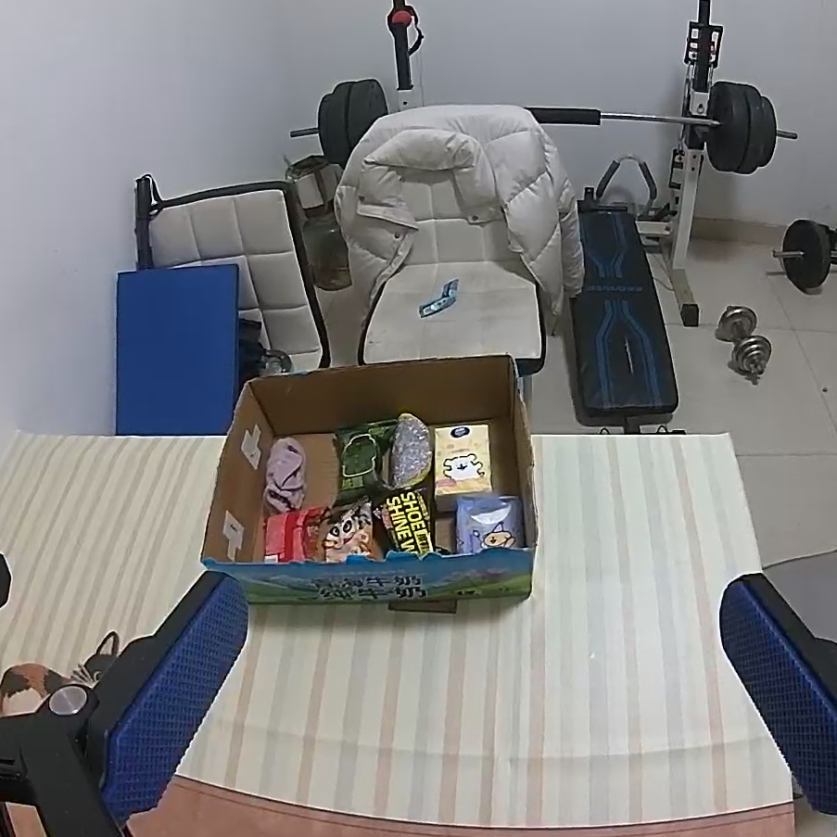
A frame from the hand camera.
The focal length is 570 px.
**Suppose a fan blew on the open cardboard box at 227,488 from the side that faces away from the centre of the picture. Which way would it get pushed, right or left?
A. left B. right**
B

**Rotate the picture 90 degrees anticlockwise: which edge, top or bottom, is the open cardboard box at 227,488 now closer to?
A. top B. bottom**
B

